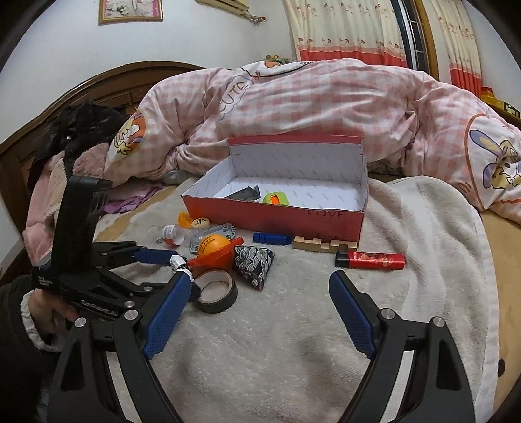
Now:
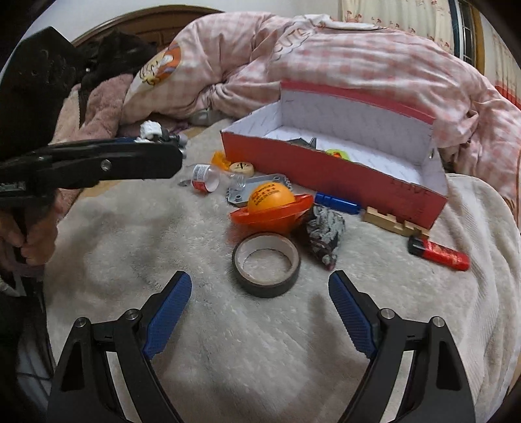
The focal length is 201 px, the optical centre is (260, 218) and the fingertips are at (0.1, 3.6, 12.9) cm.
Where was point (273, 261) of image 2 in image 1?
[219, 288]
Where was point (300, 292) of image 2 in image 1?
[238, 308]
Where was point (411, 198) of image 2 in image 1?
[330, 221]
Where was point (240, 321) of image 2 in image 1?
[196, 330]
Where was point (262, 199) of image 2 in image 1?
[205, 248]
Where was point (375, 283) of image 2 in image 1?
[299, 296]
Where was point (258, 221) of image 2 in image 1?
[205, 263]
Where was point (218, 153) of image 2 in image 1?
[182, 213]
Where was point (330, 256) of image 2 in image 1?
[257, 279]
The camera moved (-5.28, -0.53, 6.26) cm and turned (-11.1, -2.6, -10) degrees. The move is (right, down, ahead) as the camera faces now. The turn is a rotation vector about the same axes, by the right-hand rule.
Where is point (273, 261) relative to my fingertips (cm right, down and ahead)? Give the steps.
Match in image 1: (219, 288)
Lens distortion: too large to triangulate
Estimated depth ≈ 15.3 cm
Right of the camera = (x − centre x) × depth ÷ focal length = (273 − 260) × 15.3 ÷ 201 = 1.0 cm
Down from the camera = (y − centre y) × depth ÷ focal length = (261 − 218) × 15.3 ÷ 201 = 3.3 cm
Offset = (right, down, depth) − fingertips = (1.0, 3.3, 15.3) − (0.1, 3.6, 12.9) = (0.9, -0.3, 2.4) cm
Between the fingers? no
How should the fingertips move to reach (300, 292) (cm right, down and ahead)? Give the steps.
Match in image 1: (238, 308)
Lens distortion: too large to triangulate
Estimated depth ≈ 13.2 cm
Right of the camera ≈ 2.8 cm
Down from the camera ≈ 5.2 cm
Offset = (right, down, depth) − fingertips = (2.8, 5.2, 13.2) − (0.1, 3.6, 12.9) = (2.7, 1.6, 0.3) cm
Between the fingers? maybe
